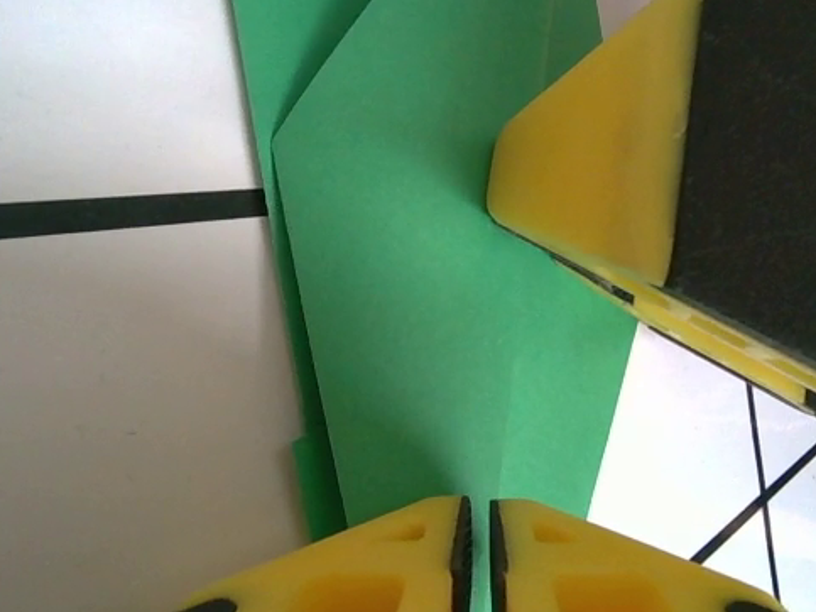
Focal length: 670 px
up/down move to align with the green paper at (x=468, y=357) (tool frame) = up 17 mm
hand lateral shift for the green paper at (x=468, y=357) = left 2 mm
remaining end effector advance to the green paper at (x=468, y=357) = 18 mm
